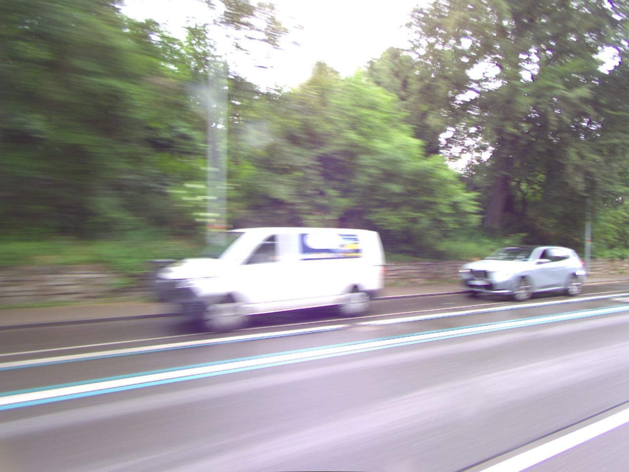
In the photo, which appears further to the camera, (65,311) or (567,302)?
(567,302)

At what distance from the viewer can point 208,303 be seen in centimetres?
707

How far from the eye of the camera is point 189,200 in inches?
428

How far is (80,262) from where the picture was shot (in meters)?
9.80

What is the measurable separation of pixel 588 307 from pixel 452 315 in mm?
3950

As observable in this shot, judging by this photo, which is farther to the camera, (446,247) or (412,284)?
(446,247)

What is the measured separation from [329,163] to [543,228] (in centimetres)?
1989

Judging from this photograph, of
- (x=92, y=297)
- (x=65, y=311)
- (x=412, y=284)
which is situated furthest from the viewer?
(x=412, y=284)

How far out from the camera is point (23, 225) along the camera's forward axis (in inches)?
425

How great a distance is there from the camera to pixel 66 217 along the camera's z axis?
1211 cm

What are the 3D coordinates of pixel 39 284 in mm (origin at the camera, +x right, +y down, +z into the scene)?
(-6473, 1112, 9307)

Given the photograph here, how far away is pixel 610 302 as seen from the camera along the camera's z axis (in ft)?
34.2

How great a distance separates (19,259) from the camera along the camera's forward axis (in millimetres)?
9256

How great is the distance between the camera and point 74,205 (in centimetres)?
1276

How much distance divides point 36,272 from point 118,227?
2.16 m

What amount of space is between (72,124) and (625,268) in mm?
29236

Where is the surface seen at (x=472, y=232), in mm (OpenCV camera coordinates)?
(8191, -184, 19863)

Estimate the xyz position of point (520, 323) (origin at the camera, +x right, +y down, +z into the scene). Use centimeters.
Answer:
(407, 165, 751)

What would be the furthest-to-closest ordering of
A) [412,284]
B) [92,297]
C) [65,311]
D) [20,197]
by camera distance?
[412,284] → [20,197] → [92,297] → [65,311]

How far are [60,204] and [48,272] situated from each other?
13.3 ft

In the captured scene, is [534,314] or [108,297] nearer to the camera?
[534,314]

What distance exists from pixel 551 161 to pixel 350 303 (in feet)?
53.9

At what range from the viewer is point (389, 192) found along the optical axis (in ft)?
46.0
